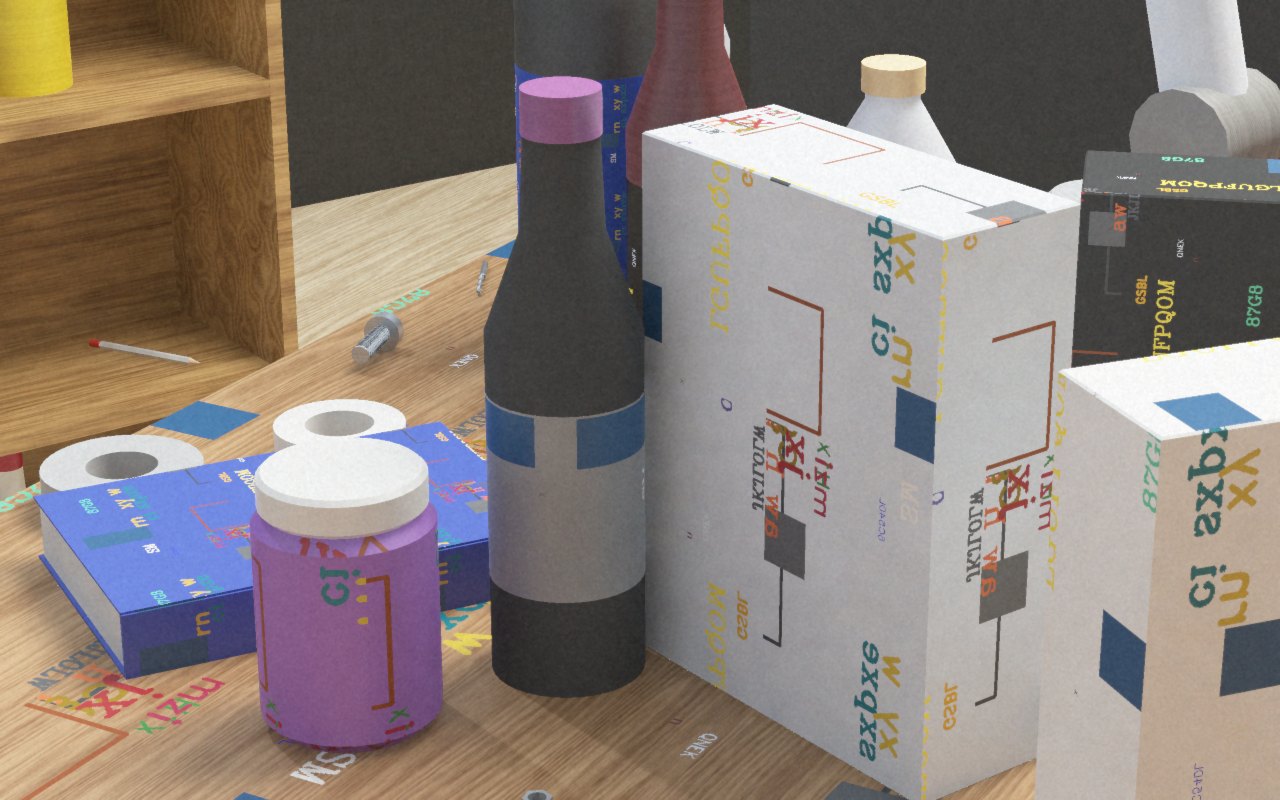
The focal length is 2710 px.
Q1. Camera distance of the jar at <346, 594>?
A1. 962 millimetres.

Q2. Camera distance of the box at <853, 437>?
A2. 937 millimetres.

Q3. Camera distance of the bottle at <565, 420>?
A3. 990 millimetres.

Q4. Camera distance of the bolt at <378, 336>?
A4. 1369 millimetres.

